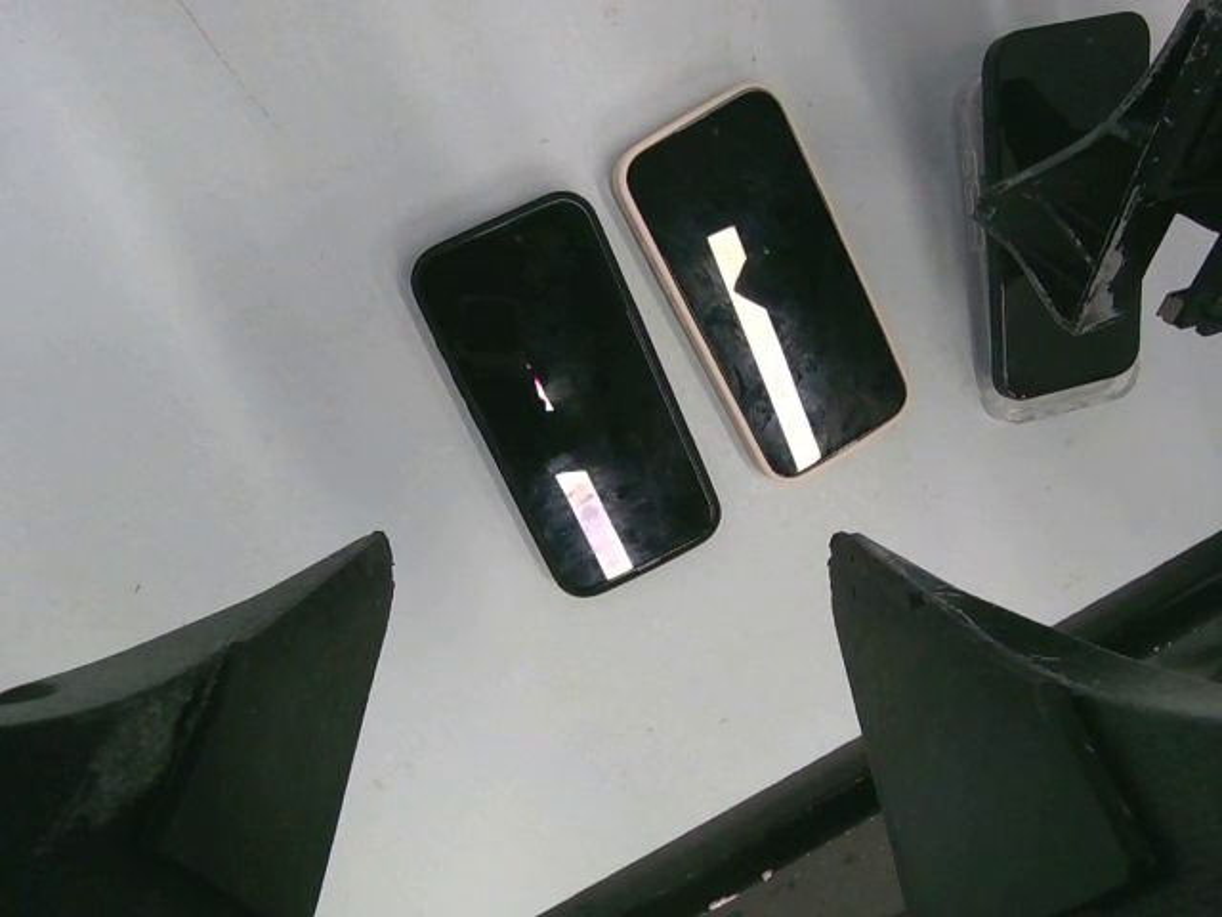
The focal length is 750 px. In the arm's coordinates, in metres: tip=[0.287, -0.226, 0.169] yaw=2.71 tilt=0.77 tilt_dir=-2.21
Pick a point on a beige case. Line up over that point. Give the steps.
Beige case: pixel (631, 209)
Where the gripper would land: (541, 461)
Gap right in the image ≈ 0.036 m
Gap up in the image ≈ 0.096 m
Image right, in the arm's axes = (cos(yaw), sin(yaw)) = (cos(2.71), sin(2.71)) = (-0.908, 0.418)
Image up, in the arm's axes = (-sin(yaw), cos(yaw)) = (-0.418, -0.908)
Move = gap right × image right + gap up × image up = 0.036 × (-0.908, 0.418) + 0.096 × (-0.418, -0.908) = (-0.073, -0.072) m
New position = tip + move = (0.287, -0.226) + (-0.073, -0.072) = (0.214, -0.298) m
Length of the move = √((-0.073)² + (-0.072)²) = 0.103 m
Already lined up (within 0.02 m)? 0.103 ≥ 0.02, so no
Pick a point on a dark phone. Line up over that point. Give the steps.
Dark phone: pixel (1054, 77)
Where the gripper would land: (541, 461)
Gap right in the image ≈ 0.209 m
Gap up in the image ≈ 0.151 m
Image right, in the arm's axes = (cos(yaw), sin(yaw)) = (cos(2.71), sin(2.71)) = (-0.908, 0.418)
Image up, in the arm's axes = (-sin(yaw), cos(yaw)) = (-0.418, -0.908)
Move = gap right × image right + gap up × image up = 0.209 × (-0.908, 0.418) + 0.151 × (-0.418, -0.908) = (-0.253, -0.050) m
New position = tip + move = (0.287, -0.226) + (-0.253, -0.050) = (0.034, -0.276) m
Length of the move = √((-0.253)² + (-0.050)²) = 0.258 m
Already lined up (within 0.02 m)? 0.258 ≥ 0.02, so no
